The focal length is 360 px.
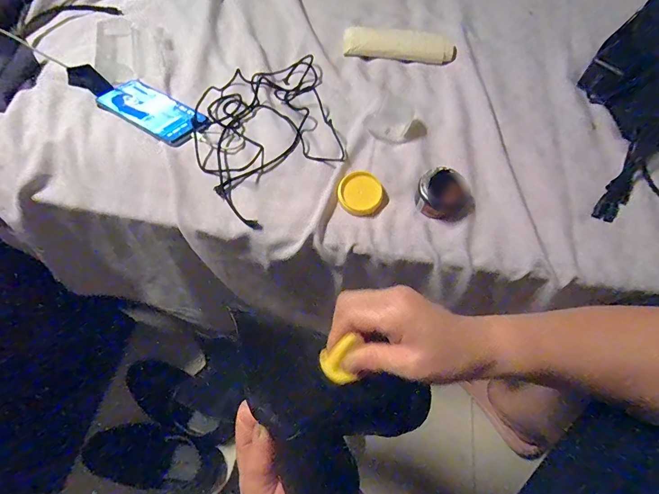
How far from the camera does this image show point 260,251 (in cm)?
46.9

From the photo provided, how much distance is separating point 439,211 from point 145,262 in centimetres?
44.3

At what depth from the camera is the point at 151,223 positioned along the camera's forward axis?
46.8 cm

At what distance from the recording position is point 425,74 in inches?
22.07

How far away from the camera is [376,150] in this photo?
48.0cm

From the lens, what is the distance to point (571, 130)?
19.64 inches

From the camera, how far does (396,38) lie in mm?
582

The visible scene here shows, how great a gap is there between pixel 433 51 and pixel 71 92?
21.97 inches

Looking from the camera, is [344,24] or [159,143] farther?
[344,24]

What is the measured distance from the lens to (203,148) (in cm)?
48.6

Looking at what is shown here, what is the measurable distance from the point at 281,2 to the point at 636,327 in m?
0.734

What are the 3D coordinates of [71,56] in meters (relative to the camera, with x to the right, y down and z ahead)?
(-0.416, -0.308, 0.578)

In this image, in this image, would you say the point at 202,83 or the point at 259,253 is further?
the point at 202,83

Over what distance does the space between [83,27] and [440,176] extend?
25.74 inches

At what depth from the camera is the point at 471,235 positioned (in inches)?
17.22

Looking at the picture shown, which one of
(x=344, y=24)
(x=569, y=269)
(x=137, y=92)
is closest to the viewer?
(x=569, y=269)

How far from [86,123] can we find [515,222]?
58.3 cm

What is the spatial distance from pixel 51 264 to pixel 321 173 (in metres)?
0.454

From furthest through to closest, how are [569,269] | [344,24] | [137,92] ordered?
1. [344,24]
2. [137,92]
3. [569,269]

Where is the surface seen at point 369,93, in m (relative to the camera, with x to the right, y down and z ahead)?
(0.060, -0.233, 0.541)

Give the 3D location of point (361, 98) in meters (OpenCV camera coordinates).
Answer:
(0.048, -0.224, 0.539)

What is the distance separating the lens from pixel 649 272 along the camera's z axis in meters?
0.415

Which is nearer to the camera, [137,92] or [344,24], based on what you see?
[137,92]
